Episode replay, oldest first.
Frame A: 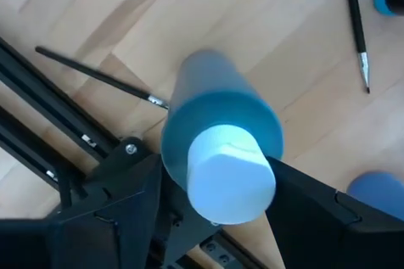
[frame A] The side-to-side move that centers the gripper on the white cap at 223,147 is 0.2 cm to the right.
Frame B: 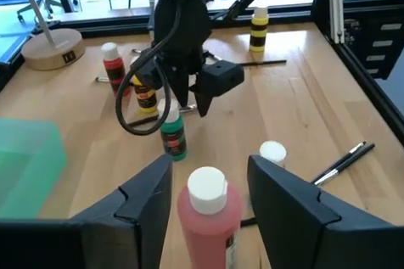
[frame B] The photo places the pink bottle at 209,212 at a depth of 19.1 cm.
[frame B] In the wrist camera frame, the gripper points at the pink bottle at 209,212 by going down.
